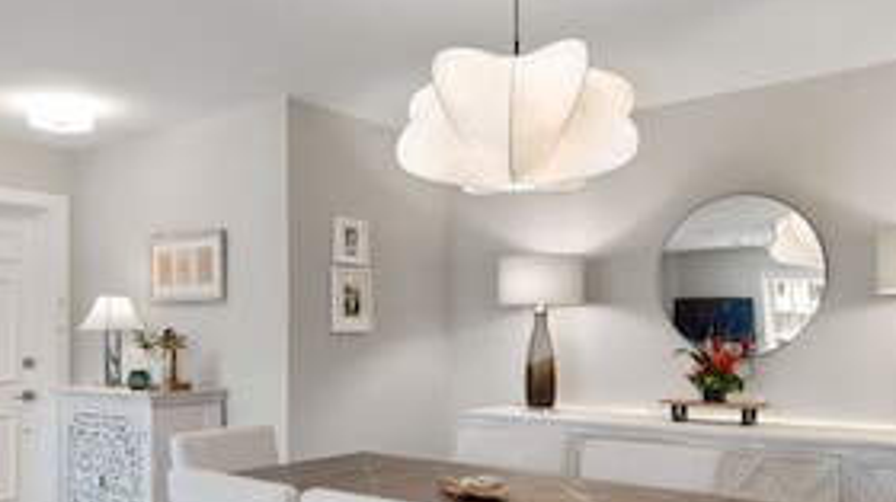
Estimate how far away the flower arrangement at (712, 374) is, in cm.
374.8
